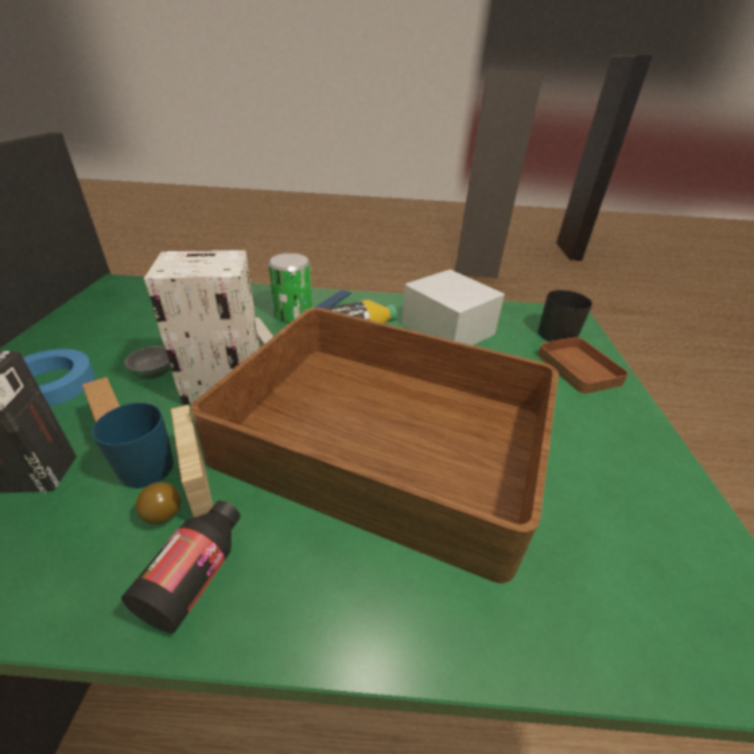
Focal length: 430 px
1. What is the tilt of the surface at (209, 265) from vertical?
90°
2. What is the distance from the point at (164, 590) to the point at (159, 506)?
104 millimeters
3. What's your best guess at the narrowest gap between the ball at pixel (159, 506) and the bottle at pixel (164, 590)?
30 millimeters
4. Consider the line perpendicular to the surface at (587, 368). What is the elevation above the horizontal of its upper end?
90°
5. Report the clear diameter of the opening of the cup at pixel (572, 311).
76 millimeters
